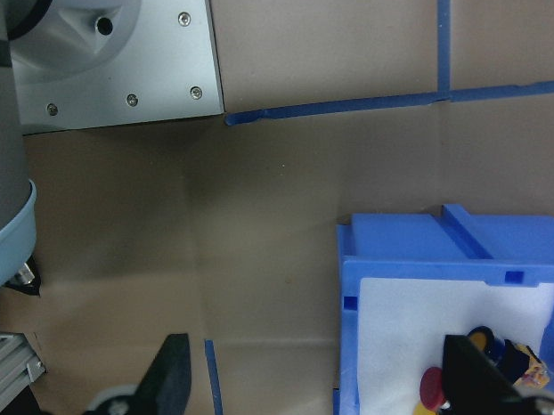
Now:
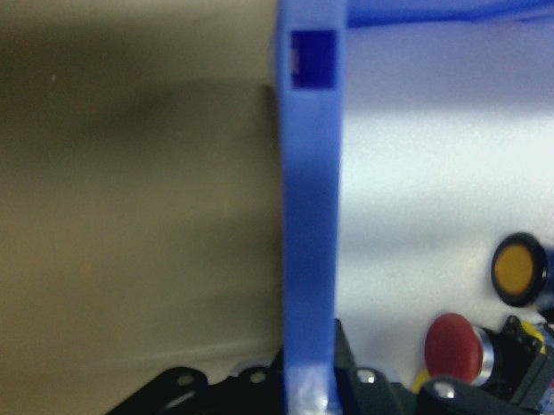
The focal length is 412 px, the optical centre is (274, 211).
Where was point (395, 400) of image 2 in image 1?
on the gripper
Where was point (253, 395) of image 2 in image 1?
on the gripper
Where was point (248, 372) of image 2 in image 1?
on the gripper
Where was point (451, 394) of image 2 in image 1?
on the gripper
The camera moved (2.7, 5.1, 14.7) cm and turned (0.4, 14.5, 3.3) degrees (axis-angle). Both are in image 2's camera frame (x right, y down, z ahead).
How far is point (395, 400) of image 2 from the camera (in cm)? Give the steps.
In image 1: it moves with the camera, so can't triangulate
Depth by eye ≈ 10.3 cm
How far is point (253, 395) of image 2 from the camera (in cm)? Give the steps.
In image 1: it moves with the camera, so can't triangulate
Depth by eye ≈ 10.9 cm
